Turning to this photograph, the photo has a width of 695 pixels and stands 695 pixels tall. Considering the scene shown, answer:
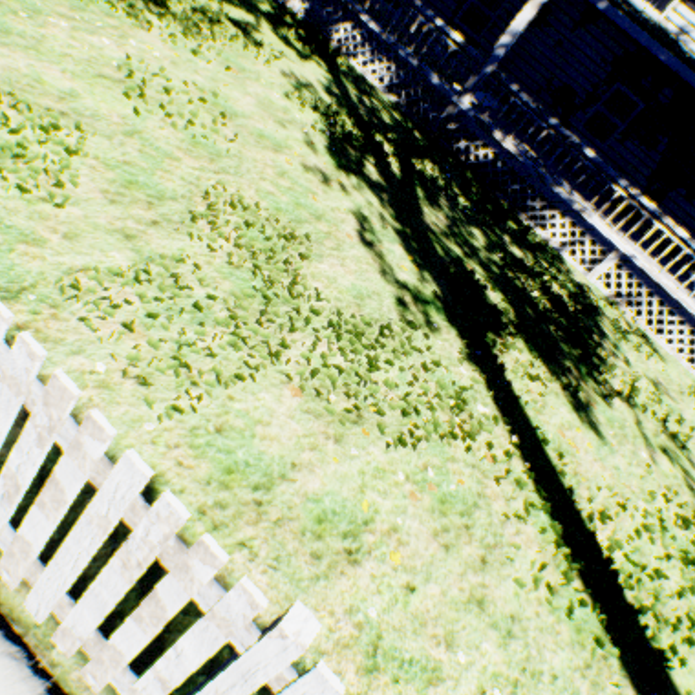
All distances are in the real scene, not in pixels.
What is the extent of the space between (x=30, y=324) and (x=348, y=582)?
8.60ft

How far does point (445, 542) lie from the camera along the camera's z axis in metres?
4.69

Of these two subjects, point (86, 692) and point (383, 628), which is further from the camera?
point (383, 628)

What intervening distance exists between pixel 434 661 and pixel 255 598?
7.83ft

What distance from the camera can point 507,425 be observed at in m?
6.44

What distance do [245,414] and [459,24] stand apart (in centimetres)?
1692

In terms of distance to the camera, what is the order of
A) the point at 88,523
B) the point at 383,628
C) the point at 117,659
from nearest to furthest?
1. the point at 88,523
2. the point at 117,659
3. the point at 383,628

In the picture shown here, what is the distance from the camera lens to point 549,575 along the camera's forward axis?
516cm

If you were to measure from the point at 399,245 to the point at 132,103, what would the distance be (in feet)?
12.4

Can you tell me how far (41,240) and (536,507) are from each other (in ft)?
15.9

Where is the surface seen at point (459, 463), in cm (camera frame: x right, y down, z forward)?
(106, 105, 549)

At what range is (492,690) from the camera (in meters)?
4.02

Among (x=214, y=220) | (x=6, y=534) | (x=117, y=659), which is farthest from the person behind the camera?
(x=214, y=220)

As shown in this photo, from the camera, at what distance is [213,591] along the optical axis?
216cm

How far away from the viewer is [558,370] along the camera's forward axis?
8.42 m

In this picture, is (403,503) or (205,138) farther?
(205,138)

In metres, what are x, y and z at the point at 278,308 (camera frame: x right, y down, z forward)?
(-0.61, -0.38, 5.36)

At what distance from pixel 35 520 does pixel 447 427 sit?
3.98 m

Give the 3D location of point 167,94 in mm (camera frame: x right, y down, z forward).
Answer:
(-2204, -3137, 7075)

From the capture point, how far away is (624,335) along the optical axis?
11508mm

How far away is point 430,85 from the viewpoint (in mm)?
14481

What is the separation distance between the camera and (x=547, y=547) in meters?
5.41

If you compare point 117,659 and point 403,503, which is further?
point 403,503
